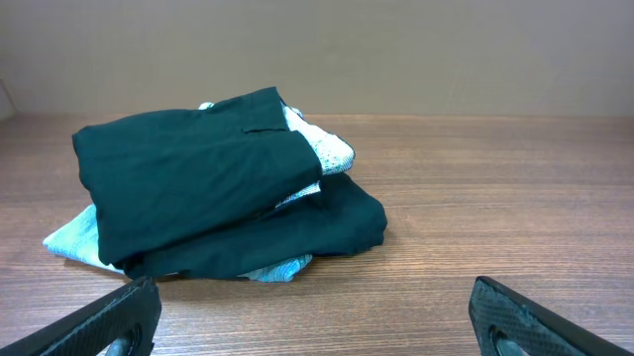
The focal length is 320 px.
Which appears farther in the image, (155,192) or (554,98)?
(554,98)

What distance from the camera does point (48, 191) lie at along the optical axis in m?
0.397

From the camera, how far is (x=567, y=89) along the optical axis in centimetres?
59.9

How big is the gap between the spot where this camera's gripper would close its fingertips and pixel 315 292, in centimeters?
20.3

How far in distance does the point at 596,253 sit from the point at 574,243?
0.020 m

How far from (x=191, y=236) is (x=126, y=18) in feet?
1.423

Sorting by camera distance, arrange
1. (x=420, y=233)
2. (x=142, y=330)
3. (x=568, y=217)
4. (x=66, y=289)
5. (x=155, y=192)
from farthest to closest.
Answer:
(x=568, y=217)
(x=420, y=233)
(x=66, y=289)
(x=155, y=192)
(x=142, y=330)

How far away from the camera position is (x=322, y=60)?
0.550 meters

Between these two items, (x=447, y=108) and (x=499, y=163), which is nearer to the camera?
(x=499, y=163)

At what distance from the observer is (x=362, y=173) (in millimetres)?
446

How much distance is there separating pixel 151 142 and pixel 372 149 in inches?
12.50

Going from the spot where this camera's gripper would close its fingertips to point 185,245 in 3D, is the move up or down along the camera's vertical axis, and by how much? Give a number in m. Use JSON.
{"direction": "down", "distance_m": 0.021}

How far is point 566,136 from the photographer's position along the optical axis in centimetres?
55.7

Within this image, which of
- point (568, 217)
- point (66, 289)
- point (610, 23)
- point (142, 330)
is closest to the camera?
point (142, 330)

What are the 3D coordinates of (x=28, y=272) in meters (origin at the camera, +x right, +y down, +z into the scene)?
(-0.269, 0.088, 0.296)

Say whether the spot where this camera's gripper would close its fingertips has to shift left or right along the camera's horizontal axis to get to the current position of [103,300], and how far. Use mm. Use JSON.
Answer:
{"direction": "left", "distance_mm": 50}

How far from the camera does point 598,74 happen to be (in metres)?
0.585

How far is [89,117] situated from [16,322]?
42.9 centimetres

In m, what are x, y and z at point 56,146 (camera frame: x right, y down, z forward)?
(-0.399, -0.048, 0.486)

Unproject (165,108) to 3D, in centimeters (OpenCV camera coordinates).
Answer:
(-28.0, -13.0, 59.0)

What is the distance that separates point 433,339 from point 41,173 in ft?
1.690

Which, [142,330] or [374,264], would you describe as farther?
[374,264]

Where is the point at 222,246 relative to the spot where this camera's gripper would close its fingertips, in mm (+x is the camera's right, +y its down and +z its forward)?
(-76, 22, 165)

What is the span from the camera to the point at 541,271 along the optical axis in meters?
0.312

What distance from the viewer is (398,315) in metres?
0.269

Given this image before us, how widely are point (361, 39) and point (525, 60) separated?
299mm

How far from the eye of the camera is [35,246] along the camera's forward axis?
0.322 meters
